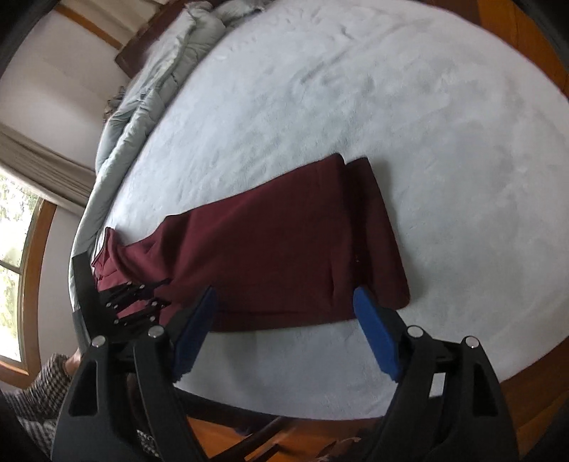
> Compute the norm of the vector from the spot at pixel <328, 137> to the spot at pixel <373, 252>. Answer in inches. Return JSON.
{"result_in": 5.8}
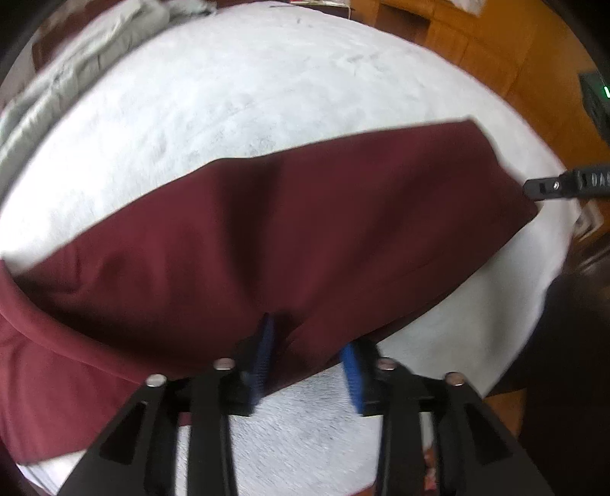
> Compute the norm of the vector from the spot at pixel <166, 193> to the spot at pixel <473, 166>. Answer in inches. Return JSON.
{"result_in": 10.2}
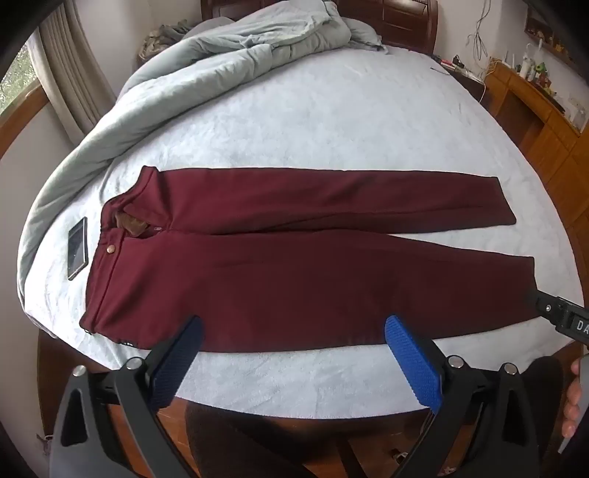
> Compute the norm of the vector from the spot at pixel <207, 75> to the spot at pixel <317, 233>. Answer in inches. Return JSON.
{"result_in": 28.2}
